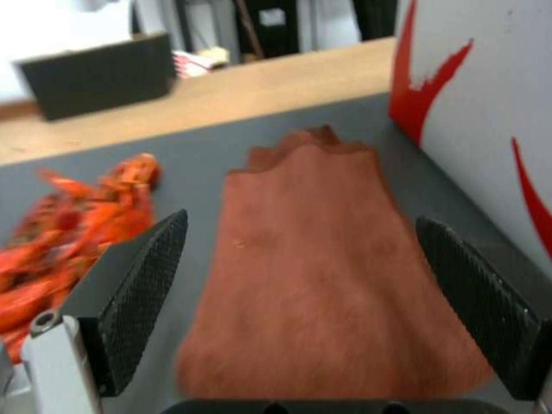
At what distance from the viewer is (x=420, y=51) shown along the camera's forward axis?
0.24 meters

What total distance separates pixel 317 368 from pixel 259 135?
24.7 cm

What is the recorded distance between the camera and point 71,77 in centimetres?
46.2

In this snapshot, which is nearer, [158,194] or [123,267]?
[123,267]

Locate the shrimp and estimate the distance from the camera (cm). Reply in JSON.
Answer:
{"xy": [68, 230], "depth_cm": 20.1}

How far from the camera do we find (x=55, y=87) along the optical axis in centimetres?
46.4

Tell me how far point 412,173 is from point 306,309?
0.15 metres

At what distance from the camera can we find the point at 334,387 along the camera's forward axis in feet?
0.39

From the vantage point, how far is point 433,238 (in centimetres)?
11.3

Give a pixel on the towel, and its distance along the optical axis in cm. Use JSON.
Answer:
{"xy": [311, 270], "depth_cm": 15.9}

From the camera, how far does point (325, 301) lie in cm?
14.5

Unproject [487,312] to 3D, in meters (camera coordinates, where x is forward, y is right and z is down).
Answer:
(0.084, 0.064, 0.024)

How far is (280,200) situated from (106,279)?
0.449 feet

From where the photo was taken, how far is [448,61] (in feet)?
0.67

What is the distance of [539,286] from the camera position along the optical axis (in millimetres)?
77

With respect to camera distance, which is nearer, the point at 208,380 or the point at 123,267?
the point at 123,267

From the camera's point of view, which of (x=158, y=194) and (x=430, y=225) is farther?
(x=158, y=194)

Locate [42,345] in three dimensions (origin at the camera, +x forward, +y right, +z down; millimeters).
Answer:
(65, -55, 24)

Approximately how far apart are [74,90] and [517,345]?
0.60 metres
